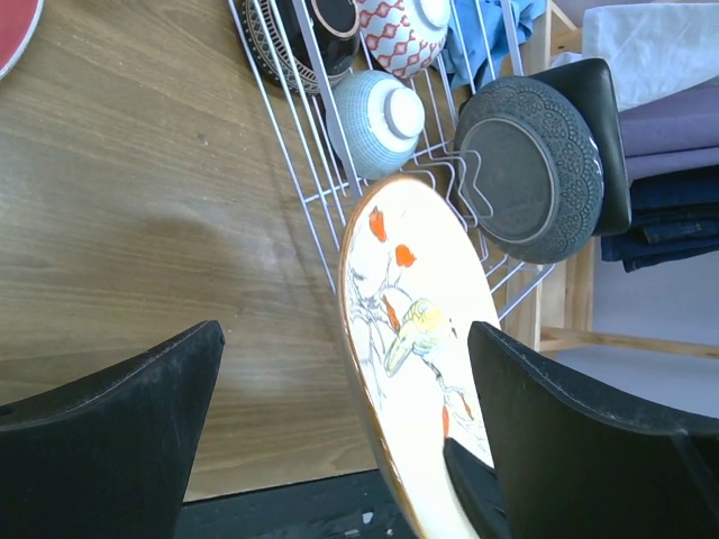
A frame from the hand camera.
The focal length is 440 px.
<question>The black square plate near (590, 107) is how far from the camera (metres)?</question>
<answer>Relative to the camera, the black square plate near (590, 107) sits at a depth of 0.438 metres.</answer>
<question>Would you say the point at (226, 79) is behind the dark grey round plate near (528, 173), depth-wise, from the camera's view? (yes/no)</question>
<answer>No</answer>
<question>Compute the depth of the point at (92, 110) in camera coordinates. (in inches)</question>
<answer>The point at (92, 110) appears at a camera distance of 12.4 inches.</answer>
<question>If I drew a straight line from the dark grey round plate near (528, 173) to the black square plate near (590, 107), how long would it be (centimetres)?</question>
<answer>The distance separating the dark grey round plate near (528, 173) and the black square plate near (590, 107) is roughly 8.6 centimetres.</answer>
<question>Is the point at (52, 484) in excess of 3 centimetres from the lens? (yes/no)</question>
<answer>Yes</answer>
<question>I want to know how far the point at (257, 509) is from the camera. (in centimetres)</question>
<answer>The range from the camera to the point at (257, 509) is 41.0 centimetres.</answer>
